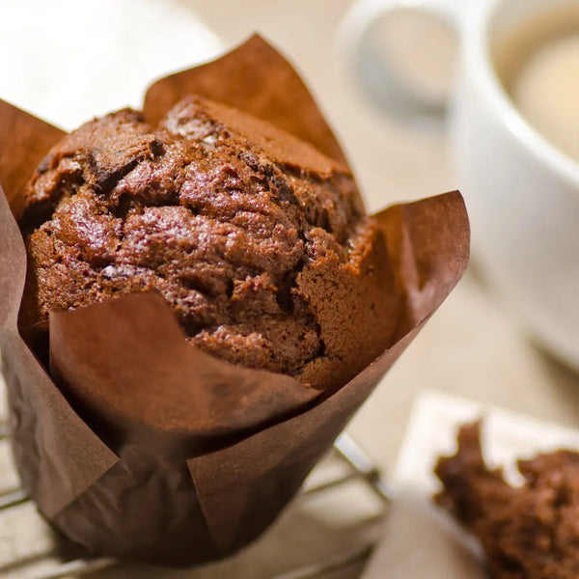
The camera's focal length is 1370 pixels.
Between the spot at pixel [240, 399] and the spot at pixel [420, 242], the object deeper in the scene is the spot at pixel [420, 242].
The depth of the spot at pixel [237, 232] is 0.250 metres.
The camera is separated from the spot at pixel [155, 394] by 0.236 metres.
